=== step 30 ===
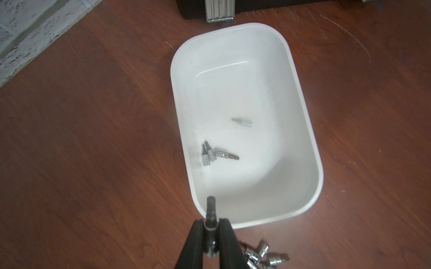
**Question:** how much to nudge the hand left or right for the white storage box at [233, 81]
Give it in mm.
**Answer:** right by 36 mm

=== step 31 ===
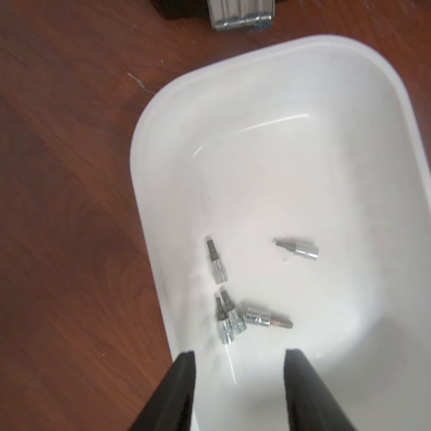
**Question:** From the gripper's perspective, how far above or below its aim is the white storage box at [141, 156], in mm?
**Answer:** up by 51 mm

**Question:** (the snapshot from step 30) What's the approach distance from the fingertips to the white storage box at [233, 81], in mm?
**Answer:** ~223 mm

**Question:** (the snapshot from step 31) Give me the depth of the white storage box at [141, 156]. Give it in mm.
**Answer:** ~156 mm

